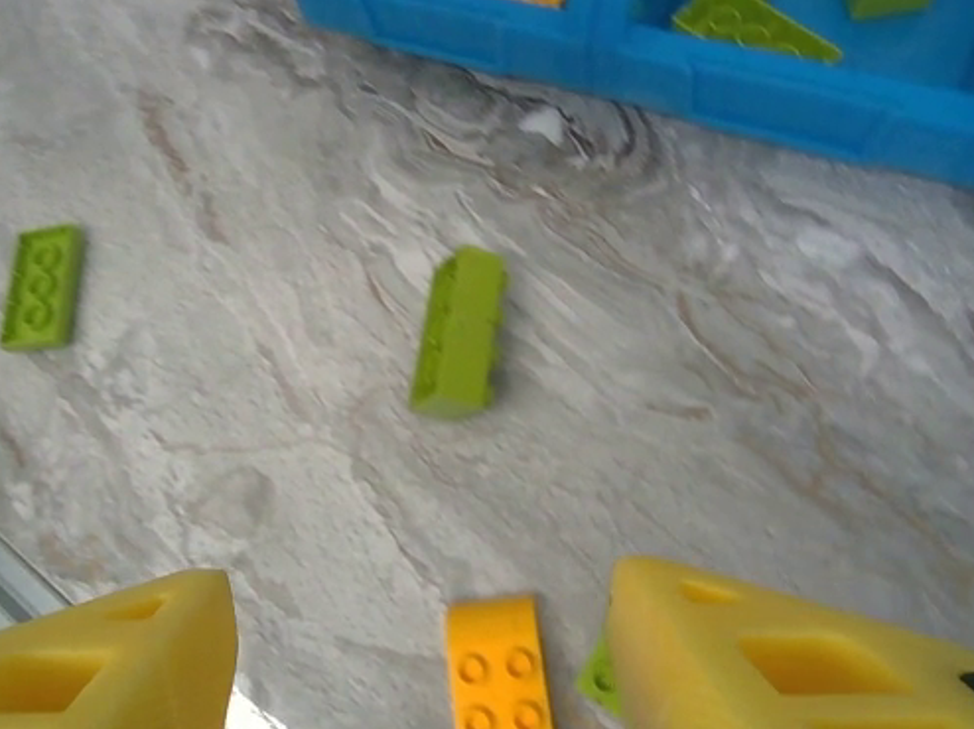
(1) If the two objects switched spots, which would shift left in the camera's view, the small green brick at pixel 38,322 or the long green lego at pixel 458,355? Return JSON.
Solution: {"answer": "the long green lego"}
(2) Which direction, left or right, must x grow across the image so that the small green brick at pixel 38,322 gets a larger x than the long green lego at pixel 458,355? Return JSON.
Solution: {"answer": "left"}
